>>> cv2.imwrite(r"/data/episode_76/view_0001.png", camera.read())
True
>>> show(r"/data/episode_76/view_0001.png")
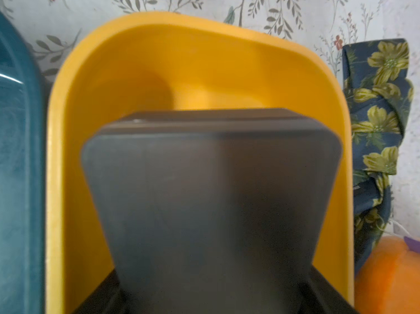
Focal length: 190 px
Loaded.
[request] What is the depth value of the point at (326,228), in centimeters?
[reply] About 14.3cm.
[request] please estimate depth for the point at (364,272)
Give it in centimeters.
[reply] About 17.8cm.
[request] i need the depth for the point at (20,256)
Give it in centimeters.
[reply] About 12.1cm.
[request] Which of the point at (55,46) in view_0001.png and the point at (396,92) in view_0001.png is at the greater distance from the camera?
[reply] The point at (396,92) in view_0001.png.
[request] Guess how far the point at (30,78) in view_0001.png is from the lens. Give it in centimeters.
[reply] About 7.7cm.
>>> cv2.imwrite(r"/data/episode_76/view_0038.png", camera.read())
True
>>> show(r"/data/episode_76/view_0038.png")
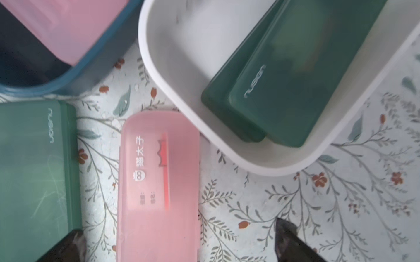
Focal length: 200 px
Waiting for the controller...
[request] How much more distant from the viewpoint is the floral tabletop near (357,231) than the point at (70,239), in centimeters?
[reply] About 16.6cm.
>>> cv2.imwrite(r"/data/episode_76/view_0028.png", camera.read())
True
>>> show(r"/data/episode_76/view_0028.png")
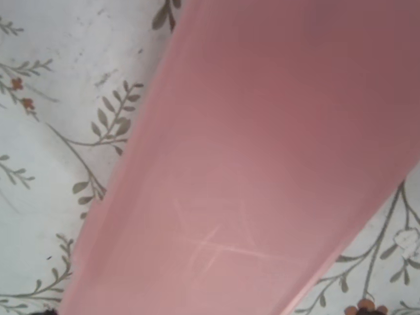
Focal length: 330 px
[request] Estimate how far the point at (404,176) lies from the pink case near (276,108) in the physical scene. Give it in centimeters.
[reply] About 5.0cm.
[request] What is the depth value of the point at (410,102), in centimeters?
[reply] About 9.7cm.
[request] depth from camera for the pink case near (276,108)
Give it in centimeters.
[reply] About 9.8cm.
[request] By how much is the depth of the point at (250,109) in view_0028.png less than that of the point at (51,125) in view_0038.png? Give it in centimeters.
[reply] 5.1cm.
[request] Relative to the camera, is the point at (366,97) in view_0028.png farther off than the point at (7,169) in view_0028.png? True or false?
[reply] False.
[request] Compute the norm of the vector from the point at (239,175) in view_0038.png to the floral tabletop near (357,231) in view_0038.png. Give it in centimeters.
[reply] About 14.5cm.
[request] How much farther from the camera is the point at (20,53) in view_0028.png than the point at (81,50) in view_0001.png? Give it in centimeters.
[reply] 2.6cm.
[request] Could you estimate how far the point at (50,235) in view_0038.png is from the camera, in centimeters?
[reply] About 14.9cm.
